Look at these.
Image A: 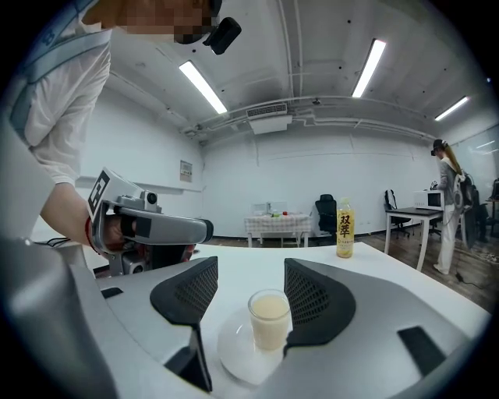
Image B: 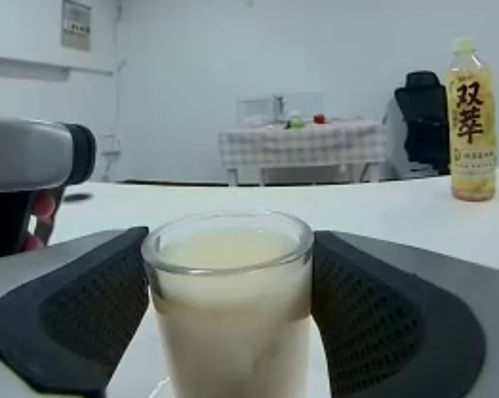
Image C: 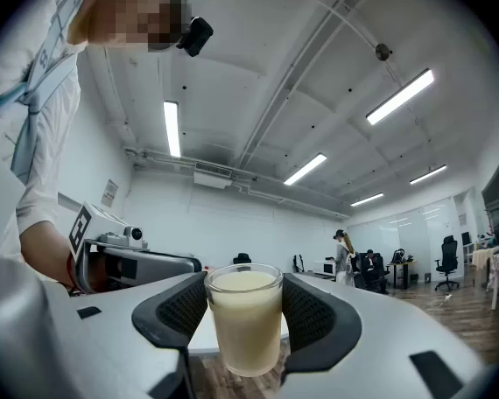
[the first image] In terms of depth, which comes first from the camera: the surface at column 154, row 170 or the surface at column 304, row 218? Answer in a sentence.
The surface at column 304, row 218 is nearer.
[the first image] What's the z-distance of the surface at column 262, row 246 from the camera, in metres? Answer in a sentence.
The camera is 2.54 metres from the surface at column 262, row 246.
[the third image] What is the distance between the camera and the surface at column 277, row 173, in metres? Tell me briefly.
Approximately 4.16 metres.
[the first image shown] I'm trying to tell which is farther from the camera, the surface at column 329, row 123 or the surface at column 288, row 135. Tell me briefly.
Farther: the surface at column 288, row 135
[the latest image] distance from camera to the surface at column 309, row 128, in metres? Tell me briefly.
About 2.58 metres.
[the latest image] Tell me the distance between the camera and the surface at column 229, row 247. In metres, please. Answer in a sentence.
I'd say 3.35 metres.
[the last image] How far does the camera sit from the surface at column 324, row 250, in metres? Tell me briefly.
About 4.53 metres.
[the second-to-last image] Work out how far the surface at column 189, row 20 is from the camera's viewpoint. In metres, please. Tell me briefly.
Somewhere near 2.68 metres.
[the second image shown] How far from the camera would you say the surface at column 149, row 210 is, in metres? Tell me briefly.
Somewhere near 0.44 metres.
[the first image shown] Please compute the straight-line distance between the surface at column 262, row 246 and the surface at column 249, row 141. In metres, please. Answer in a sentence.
My estimate is 2.79 metres.
